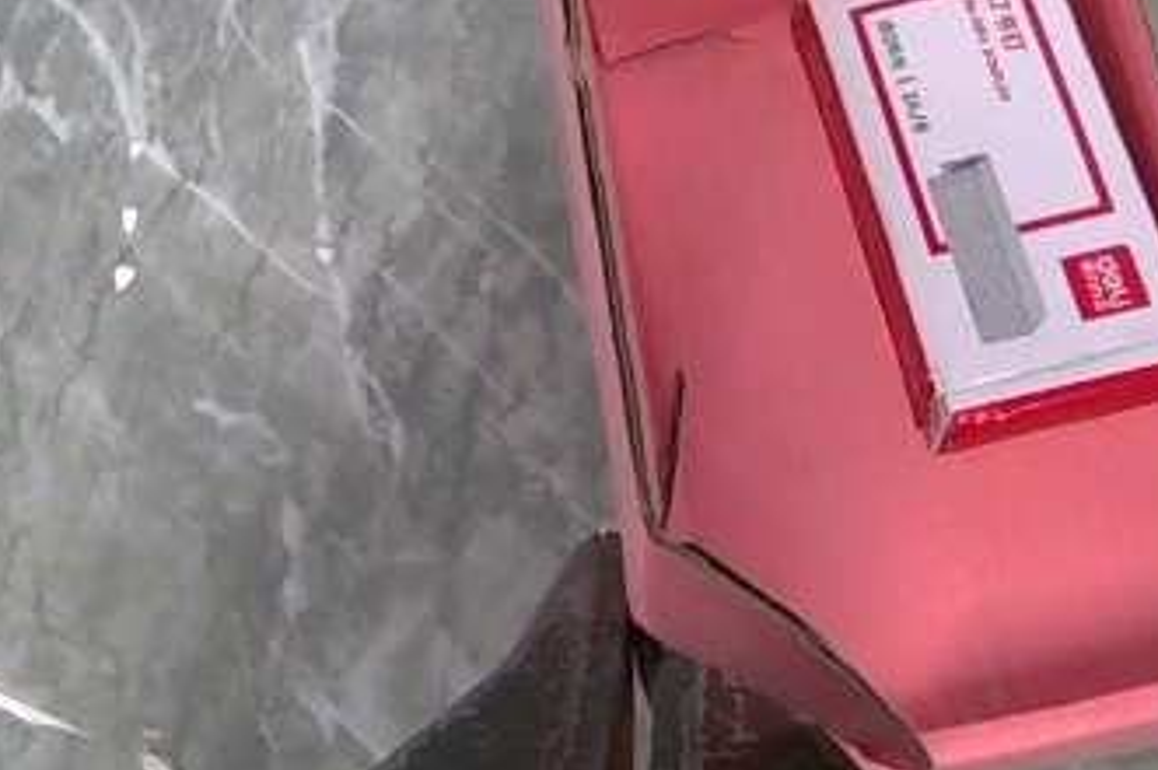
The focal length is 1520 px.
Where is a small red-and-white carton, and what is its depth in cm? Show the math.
Position in the image: (1012, 239)
Endpoints: (865, 235), (1129, 153)
Size in the image = √((1129 - 865)² + (235 - 153)²) = 276 px
True size ≈ 3.9 cm
Depth = focal length × true size / size in the image = 1520 × 3.9 / 276 = 21.5 cm
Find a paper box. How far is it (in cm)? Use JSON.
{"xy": [1065, 596], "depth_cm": 20.7}
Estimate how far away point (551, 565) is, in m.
0.226
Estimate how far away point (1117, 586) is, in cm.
20.7
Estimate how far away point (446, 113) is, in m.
0.255
